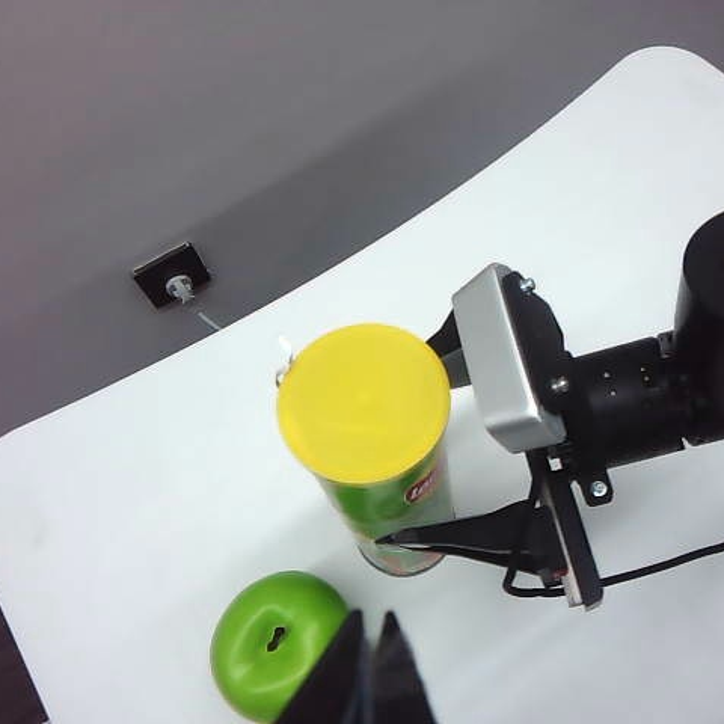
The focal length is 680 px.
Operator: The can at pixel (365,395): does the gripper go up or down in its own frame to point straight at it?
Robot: down
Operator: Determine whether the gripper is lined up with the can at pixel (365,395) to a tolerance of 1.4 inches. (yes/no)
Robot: no
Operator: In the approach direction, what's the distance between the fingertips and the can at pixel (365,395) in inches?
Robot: 6.7
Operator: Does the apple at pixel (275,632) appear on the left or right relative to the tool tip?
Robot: left
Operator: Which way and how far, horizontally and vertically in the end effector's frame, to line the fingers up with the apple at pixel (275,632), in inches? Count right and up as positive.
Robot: [-3.1, -8.8]
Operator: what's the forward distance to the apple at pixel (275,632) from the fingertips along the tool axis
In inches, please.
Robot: 7.3
